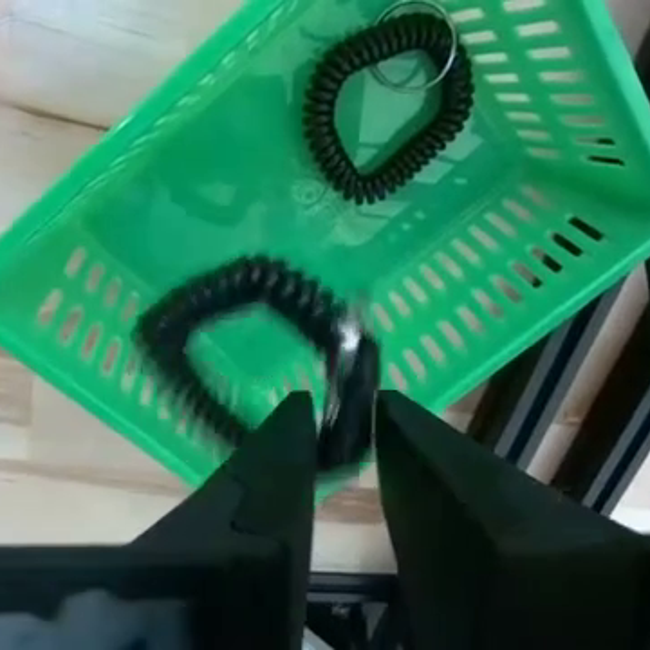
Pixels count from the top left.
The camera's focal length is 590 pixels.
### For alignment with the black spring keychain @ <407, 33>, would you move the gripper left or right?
right

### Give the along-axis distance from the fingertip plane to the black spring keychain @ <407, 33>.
3.4 inches

